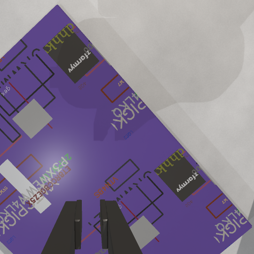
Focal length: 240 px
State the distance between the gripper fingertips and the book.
about 85 millimetres
